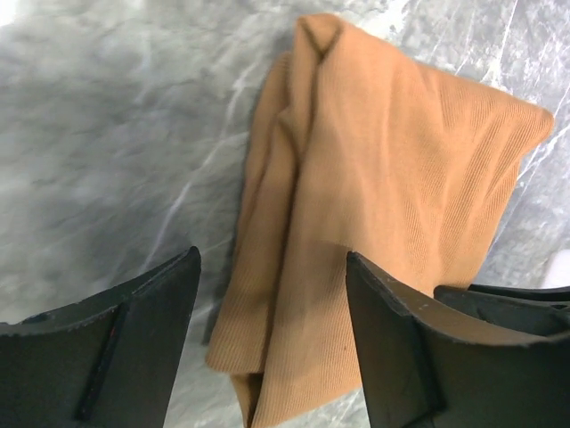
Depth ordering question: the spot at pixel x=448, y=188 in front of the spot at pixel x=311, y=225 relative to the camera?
no
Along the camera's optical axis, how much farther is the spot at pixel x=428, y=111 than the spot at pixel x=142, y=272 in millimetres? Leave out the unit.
33
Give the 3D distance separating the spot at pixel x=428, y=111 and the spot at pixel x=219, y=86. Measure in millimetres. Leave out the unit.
105
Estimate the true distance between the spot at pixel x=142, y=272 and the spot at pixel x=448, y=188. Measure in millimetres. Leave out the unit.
174
